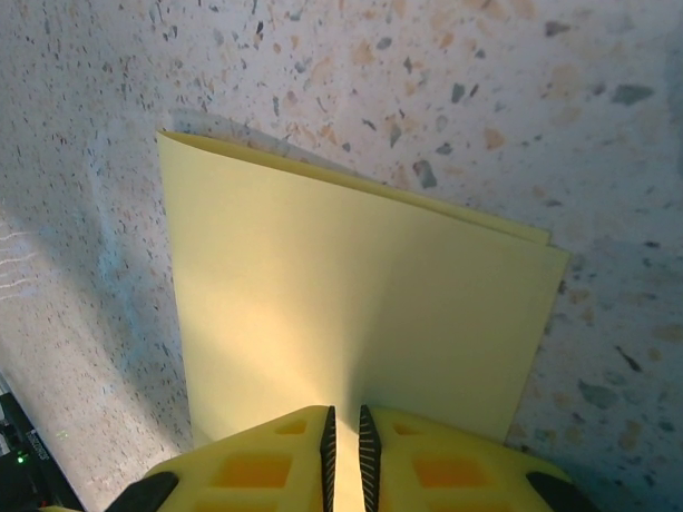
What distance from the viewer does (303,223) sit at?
0.09 meters

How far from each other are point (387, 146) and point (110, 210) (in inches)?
4.80

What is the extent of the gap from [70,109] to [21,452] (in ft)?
1.32

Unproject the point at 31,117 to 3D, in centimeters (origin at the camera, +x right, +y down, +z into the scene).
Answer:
(-13.2, -5.9, 18.5)

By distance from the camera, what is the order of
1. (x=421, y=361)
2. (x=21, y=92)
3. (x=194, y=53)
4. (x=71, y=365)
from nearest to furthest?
(x=421, y=361) < (x=194, y=53) < (x=21, y=92) < (x=71, y=365)

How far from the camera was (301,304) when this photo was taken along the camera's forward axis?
95mm

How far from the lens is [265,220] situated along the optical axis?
95 mm

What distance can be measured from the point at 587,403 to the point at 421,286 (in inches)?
1.16

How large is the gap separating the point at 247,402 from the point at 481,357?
0.08 m

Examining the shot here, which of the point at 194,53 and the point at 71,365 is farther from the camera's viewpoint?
the point at 71,365

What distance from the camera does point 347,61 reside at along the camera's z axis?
0.07 metres

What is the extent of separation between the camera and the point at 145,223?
0.14 metres

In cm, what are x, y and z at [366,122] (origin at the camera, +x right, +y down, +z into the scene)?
(0.4, -2.2, 7.4)

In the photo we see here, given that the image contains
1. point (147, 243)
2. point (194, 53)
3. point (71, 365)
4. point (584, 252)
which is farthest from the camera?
point (71, 365)

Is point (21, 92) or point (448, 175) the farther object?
point (21, 92)

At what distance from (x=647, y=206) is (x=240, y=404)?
11.3cm

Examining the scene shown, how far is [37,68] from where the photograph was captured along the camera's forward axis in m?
0.17

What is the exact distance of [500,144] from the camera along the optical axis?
0.06m

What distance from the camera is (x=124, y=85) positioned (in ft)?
0.41

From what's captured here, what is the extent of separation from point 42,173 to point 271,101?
0.530 ft

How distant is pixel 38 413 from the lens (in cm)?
38.1

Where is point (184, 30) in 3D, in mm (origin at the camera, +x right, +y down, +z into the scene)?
(-36, -52, 100)

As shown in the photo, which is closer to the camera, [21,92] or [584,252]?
[584,252]
